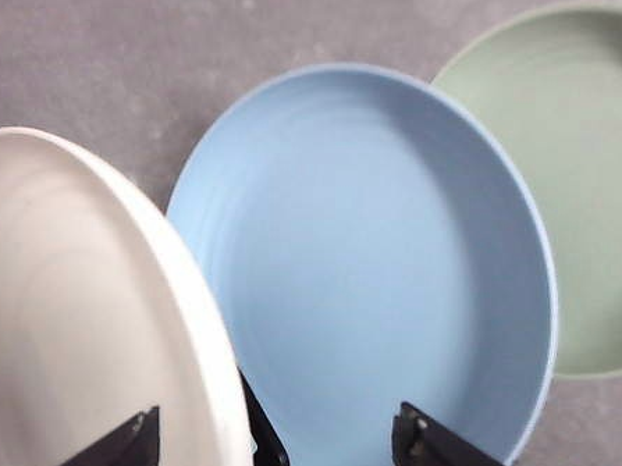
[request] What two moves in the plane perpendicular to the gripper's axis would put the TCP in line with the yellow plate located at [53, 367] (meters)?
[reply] Left 0.084 meters / down 0.036 meters.
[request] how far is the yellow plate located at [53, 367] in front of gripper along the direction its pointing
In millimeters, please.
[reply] 98 millimeters.
